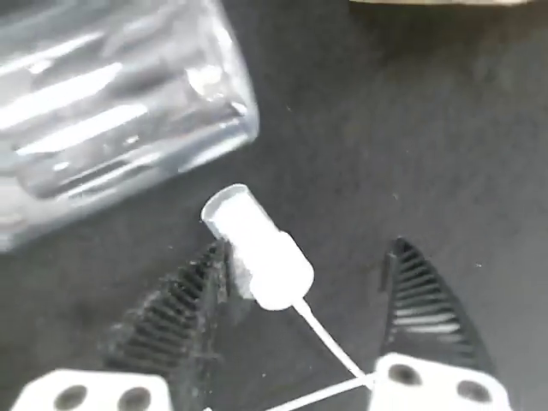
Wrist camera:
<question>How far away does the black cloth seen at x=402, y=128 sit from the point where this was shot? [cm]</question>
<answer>14.8</answer>
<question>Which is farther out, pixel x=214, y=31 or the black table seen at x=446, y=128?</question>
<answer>black table seen at x=446, y=128</answer>
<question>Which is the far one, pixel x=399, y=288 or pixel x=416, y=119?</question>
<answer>pixel x=416, y=119</answer>
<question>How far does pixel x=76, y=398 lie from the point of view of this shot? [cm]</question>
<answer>7.4</answer>
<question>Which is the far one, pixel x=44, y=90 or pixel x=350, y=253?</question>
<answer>pixel x=350, y=253</answer>
